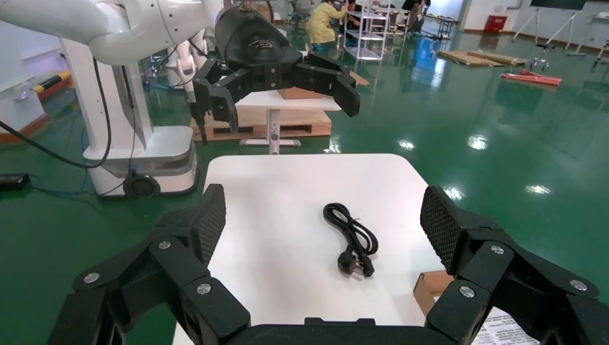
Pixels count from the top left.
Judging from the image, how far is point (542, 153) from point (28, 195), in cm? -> ~374.8 centimetres.
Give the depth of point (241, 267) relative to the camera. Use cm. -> ~58.1 centimetres.
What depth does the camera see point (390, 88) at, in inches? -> ~150.5 inches.
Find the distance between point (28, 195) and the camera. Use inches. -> ~75.6 inches.
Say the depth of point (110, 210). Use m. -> ~1.801 metres.
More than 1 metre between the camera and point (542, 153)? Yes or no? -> Yes.
